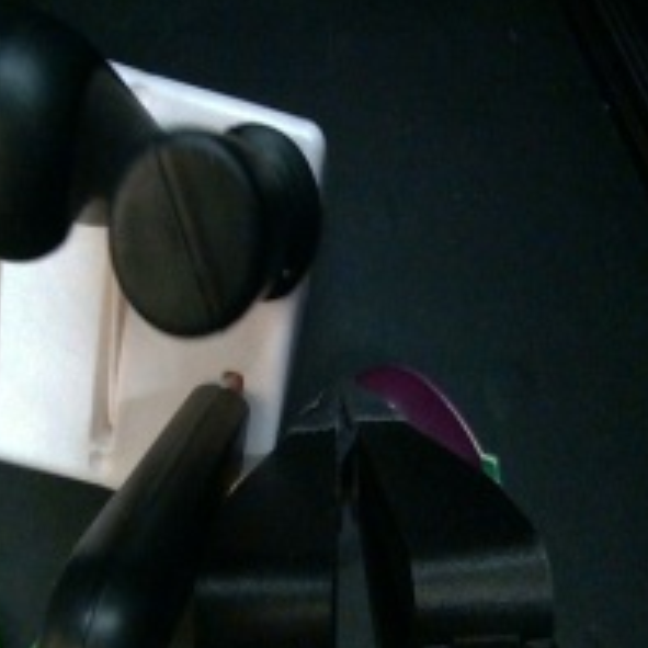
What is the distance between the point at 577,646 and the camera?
0.212 meters

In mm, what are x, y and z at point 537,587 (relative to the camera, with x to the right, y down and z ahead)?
(29, 27, 70)

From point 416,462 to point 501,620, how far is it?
0.030 m

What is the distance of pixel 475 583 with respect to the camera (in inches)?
2.77

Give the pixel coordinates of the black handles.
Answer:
(208, 225)

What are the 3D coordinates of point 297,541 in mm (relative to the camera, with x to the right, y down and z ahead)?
(-4, 24, 75)

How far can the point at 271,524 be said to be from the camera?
79mm

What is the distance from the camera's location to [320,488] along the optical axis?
0.089m

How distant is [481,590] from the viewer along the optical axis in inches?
2.76

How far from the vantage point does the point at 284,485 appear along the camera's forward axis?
0.297ft

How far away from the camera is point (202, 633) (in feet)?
0.226

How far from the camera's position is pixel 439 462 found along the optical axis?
9.6 cm
